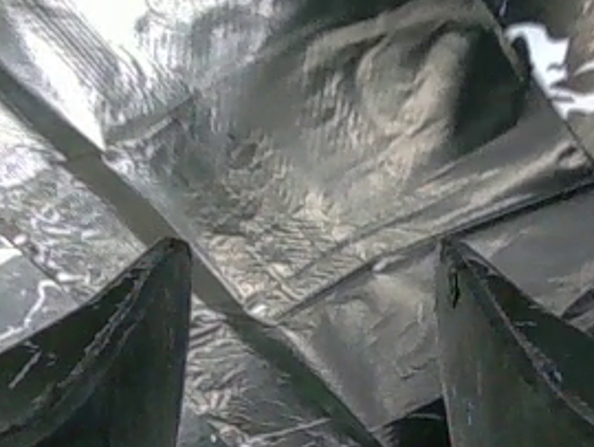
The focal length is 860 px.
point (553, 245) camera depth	6.7 in
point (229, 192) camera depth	7.0 in
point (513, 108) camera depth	6.1 in
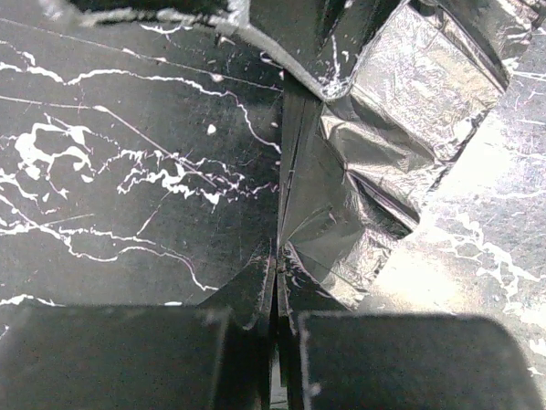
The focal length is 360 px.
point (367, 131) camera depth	7.3 in
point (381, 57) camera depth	7.1 in
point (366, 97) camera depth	7.3 in
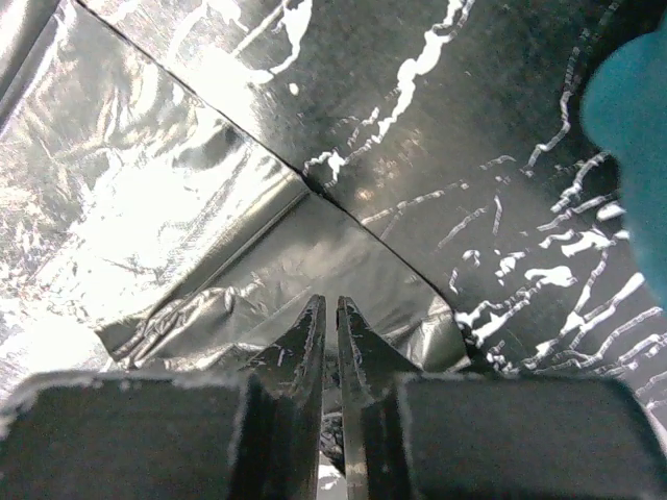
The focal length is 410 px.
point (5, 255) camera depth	6.2 in
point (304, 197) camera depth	5.9 in
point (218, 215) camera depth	6.0 in
